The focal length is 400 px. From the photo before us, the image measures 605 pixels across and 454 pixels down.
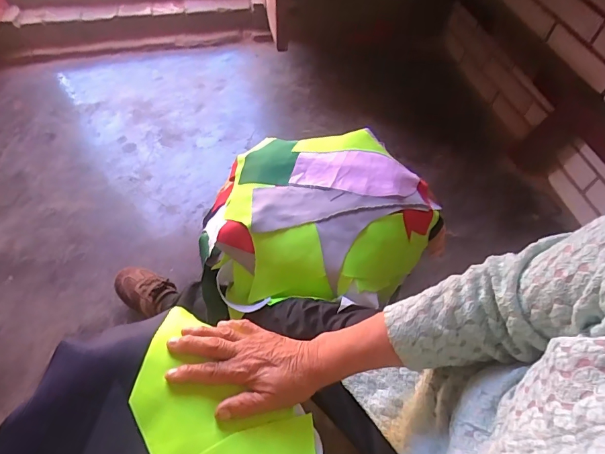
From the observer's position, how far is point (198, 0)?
1.774 m

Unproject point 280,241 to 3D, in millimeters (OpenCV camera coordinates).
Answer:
(-36, 24, 651)

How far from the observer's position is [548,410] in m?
0.256

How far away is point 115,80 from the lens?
1.522 m

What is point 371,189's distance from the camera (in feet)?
2.305

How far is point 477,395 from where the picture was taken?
15.00 inches

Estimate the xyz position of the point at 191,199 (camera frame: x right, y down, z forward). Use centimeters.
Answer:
(-32.3, -7.9, 116.3)

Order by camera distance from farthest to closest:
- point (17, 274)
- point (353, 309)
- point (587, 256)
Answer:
point (17, 274)
point (353, 309)
point (587, 256)

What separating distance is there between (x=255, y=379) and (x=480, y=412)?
0.219m

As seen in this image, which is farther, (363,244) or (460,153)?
(460,153)

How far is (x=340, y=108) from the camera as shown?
1.554m

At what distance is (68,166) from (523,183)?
142.6 cm

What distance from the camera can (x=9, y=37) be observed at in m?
1.496

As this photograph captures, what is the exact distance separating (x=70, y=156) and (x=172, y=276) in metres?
0.598

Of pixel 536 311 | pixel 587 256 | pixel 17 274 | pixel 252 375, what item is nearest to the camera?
pixel 587 256

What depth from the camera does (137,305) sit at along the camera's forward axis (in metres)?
0.863

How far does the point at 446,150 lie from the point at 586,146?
0.384 meters

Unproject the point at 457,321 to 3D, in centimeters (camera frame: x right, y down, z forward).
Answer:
(15.6, 9.4, 39.4)

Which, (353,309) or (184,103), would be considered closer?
(353,309)

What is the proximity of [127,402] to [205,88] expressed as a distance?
1.423m

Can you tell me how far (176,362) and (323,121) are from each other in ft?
4.004

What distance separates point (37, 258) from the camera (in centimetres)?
101.1

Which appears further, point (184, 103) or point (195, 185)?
point (184, 103)
